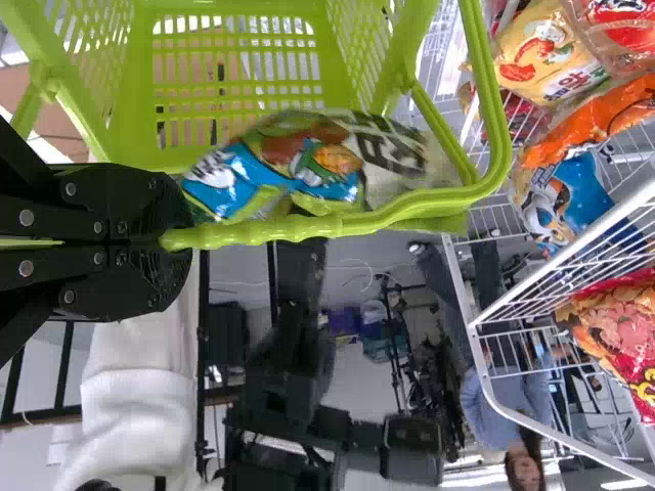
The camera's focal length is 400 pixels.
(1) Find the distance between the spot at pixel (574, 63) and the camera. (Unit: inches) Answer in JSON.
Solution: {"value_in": 18}
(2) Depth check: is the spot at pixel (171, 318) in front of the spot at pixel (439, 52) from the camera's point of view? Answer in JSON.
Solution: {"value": false}
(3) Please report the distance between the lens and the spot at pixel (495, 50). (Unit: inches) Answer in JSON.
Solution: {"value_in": 18}
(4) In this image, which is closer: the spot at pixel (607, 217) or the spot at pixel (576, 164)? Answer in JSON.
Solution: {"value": "spot at pixel (607, 217)"}
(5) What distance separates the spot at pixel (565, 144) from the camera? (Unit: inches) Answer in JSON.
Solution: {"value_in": 21}
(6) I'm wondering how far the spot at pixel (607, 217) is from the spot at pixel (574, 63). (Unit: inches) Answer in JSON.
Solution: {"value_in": 9}
